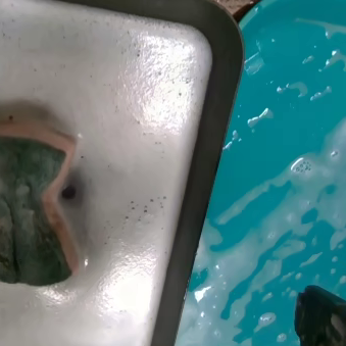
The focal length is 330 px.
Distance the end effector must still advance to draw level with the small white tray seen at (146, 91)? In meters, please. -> 0.118
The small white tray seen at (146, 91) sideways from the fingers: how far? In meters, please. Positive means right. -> 0.006
